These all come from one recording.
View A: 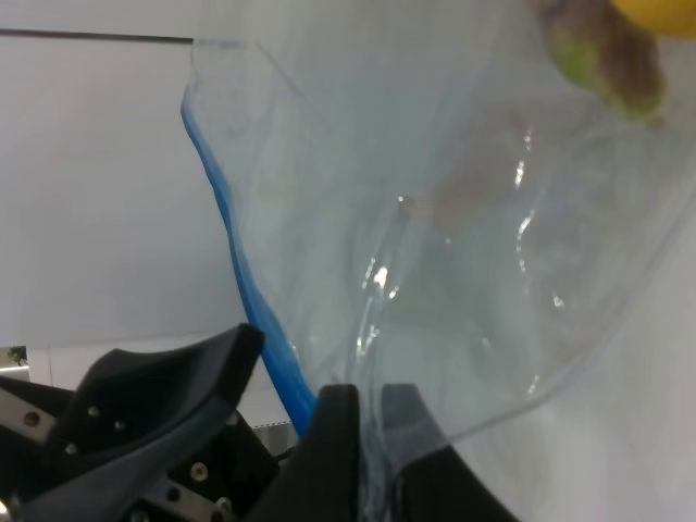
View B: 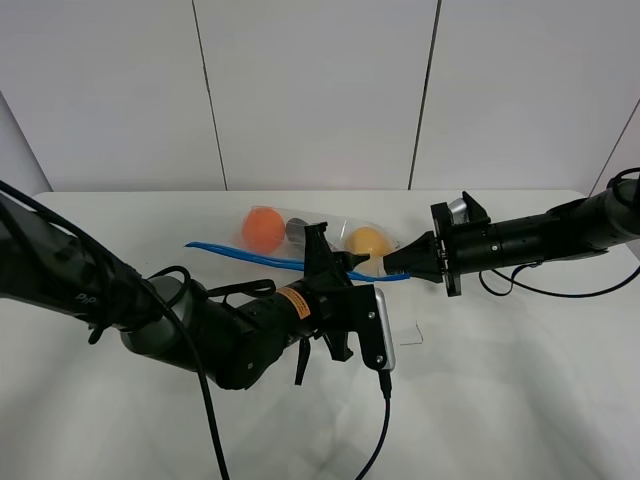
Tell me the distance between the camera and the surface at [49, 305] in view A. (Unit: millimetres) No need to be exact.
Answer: About 804 mm.
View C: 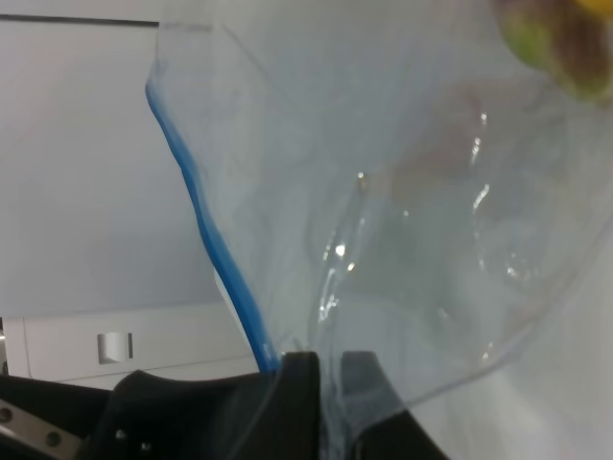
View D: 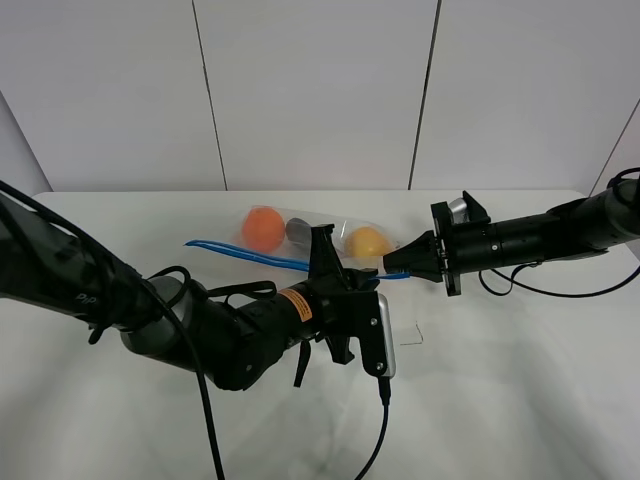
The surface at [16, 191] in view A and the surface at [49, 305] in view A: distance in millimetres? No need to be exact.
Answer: About 159 mm.
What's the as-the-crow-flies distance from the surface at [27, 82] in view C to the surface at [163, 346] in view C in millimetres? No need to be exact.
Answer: About 852 mm.
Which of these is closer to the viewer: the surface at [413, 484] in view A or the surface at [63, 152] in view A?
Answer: The surface at [413, 484] in view A.
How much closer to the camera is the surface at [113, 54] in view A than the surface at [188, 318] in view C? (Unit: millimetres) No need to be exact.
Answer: 723 mm.
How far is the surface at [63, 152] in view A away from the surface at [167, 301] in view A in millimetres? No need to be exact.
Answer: About 230 mm.
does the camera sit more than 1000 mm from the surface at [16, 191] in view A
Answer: Nope.
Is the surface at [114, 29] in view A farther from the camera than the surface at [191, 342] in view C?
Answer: Nope.
